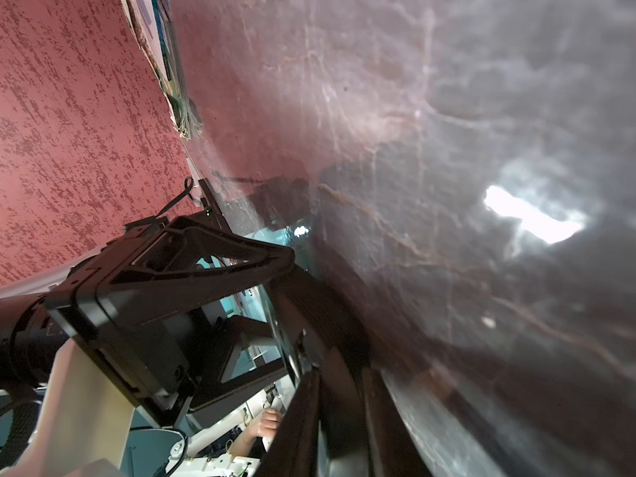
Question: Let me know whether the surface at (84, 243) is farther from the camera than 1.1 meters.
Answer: No

